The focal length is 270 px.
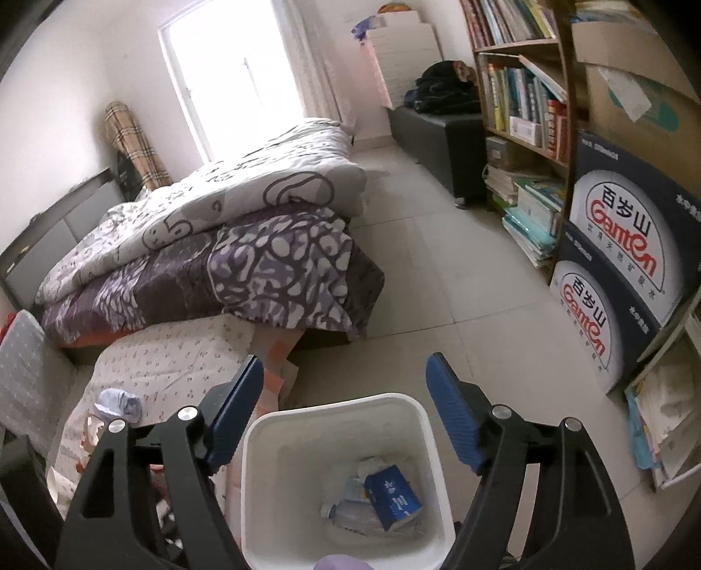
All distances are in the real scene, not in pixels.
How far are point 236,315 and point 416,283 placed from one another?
52.5 centimetres

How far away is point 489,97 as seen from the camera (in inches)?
25.66

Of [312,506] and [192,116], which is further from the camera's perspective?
[192,116]

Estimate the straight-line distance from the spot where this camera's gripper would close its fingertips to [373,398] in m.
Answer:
0.190

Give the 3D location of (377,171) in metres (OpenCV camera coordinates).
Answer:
(0.210, -0.775, 1.625)

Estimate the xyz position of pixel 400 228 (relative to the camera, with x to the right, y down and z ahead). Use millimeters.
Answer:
(222, -248, 1046)

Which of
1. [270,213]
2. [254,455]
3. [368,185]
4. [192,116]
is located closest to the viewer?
[254,455]

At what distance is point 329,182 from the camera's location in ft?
1.709

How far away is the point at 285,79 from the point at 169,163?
4.693 feet

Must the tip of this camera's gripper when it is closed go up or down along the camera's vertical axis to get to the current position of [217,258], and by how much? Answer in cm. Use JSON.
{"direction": "up", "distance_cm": 10.1}

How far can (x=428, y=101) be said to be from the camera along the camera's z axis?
3.094 feet

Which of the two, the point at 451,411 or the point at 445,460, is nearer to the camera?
the point at 451,411

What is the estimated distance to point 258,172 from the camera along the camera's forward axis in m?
0.573

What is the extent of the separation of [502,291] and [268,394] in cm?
65.6

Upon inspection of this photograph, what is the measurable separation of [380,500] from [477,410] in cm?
39.8

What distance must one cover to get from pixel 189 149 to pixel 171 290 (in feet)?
7.836

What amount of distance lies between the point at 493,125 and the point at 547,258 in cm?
50.5

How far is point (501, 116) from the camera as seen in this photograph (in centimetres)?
64.8

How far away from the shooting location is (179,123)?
1874 mm

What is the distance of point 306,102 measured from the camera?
6.010 feet

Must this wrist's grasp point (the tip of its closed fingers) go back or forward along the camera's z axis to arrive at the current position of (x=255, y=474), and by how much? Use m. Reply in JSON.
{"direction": "forward", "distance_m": 0.136}

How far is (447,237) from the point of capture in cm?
92.7

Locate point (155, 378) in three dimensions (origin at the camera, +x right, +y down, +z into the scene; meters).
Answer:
(-0.350, 0.161, 0.390)

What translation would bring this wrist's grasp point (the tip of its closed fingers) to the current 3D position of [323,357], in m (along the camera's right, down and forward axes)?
(-0.055, 0.135, 0.553)

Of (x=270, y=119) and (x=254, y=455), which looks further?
(x=270, y=119)

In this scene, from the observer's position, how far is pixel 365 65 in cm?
164.0

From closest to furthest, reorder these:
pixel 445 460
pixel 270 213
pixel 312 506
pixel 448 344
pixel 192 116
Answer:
pixel 312 506, pixel 445 460, pixel 270 213, pixel 448 344, pixel 192 116
